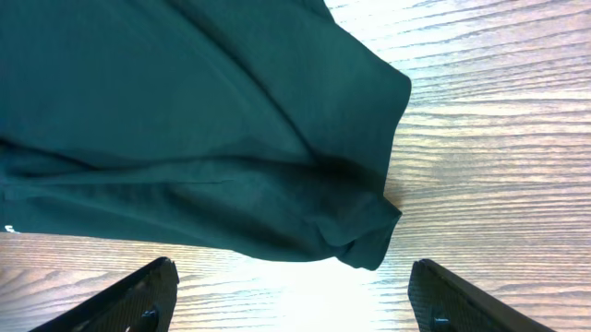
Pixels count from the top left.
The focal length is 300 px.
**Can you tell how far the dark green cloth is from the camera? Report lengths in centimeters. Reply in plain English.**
It's roughly 27.0 cm from the lens.

